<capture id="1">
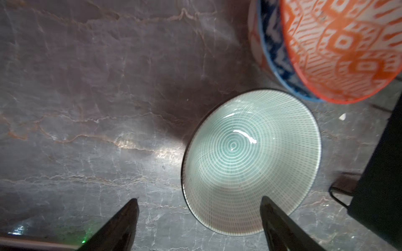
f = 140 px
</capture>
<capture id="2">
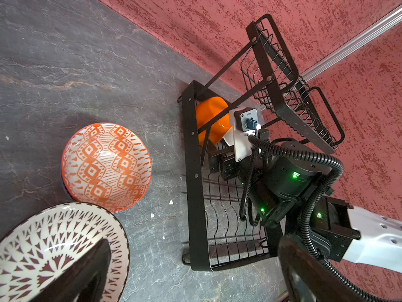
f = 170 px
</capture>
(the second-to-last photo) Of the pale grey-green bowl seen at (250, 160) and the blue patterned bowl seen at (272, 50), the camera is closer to the blue patterned bowl.
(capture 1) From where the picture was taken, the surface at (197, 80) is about 0.141 m away.
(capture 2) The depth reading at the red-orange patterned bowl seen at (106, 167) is 0.265 m.
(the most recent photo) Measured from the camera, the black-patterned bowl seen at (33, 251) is 0.164 m away.
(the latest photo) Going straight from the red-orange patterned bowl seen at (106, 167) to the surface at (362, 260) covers 0.391 m.
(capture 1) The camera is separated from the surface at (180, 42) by 0.131 m.
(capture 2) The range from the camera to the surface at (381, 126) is 0.622 m.
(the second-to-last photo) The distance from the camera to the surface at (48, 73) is 0.119 m.
